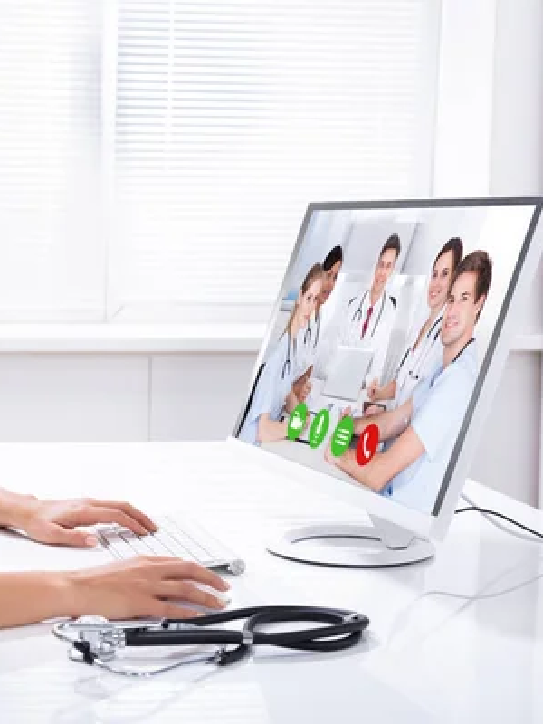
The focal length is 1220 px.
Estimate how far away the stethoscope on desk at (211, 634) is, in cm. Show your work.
Edge pixels: (69, 650), (366, 628)
Real size ≈ 26.5 cm
Apparent size = √((366 - 69)² + (650 - 628)²) = 298 px
Distance = focal length × real size / apparent size = 1220 × 26.5 / 298 = 108.5 cm
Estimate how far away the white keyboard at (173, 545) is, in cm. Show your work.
Edge pixels: (98, 541), (243, 561)
Real size ≈ 17.2 cm
Apparent size = √((243 - 98)² + (561 - 541)²) = 146 px
Distance = focal length × real size / apparent size = 1220 × 17.2 / 146 = 143.7 cm
